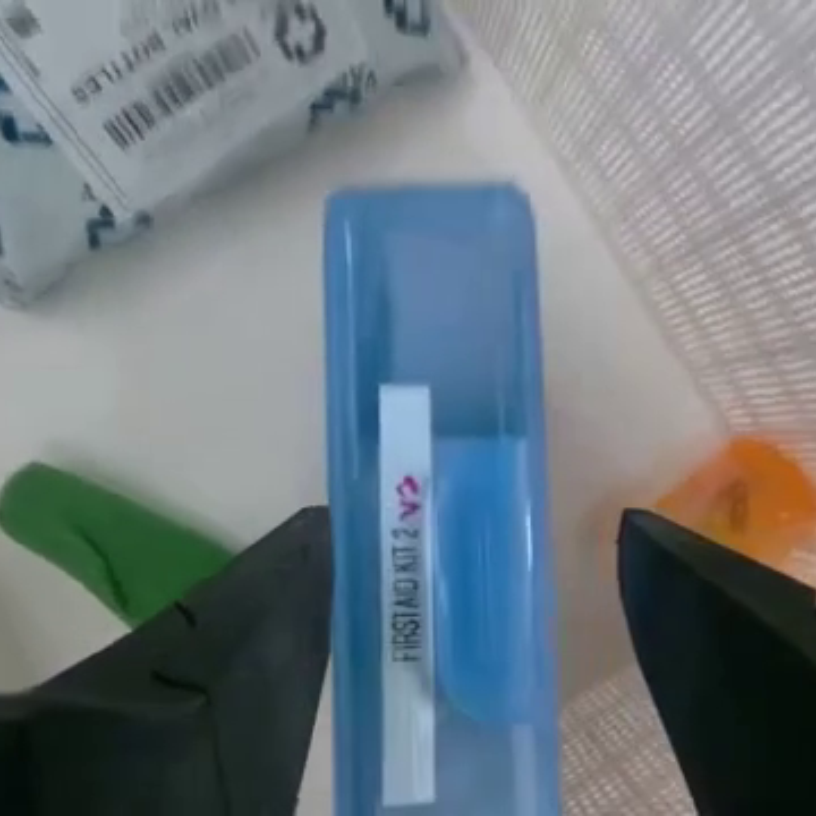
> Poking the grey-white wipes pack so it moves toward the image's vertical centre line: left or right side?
left
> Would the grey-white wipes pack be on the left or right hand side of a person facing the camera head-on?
right
